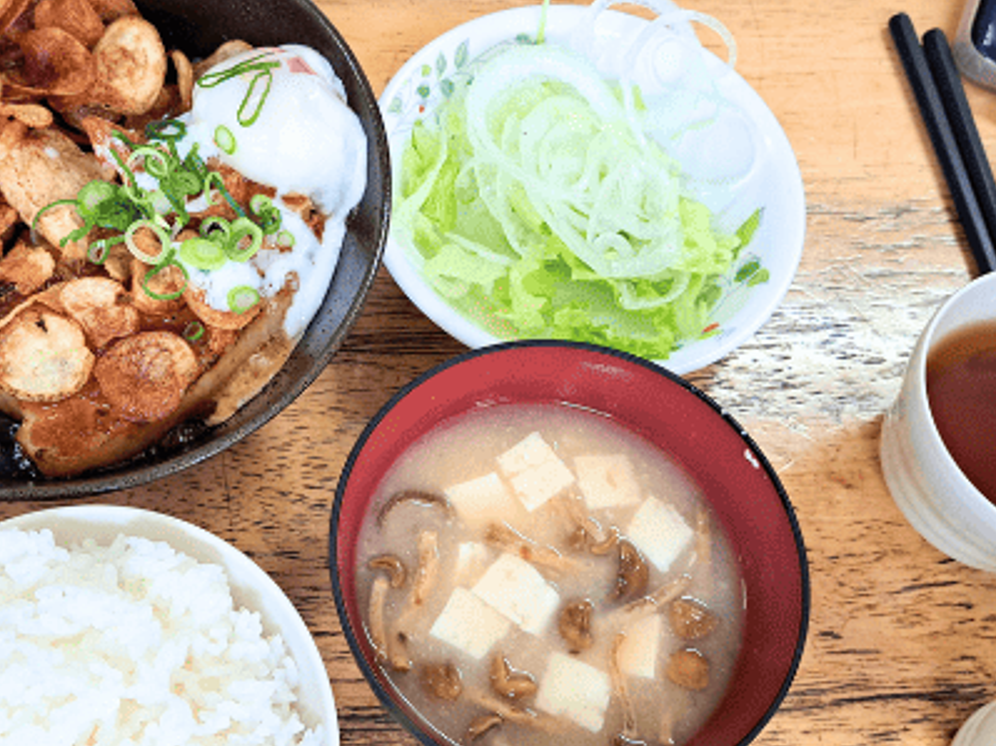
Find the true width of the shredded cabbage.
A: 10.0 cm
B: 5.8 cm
A
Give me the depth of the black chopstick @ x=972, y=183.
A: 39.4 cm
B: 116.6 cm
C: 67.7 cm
A
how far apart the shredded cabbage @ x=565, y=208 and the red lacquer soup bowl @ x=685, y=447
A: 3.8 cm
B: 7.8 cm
B
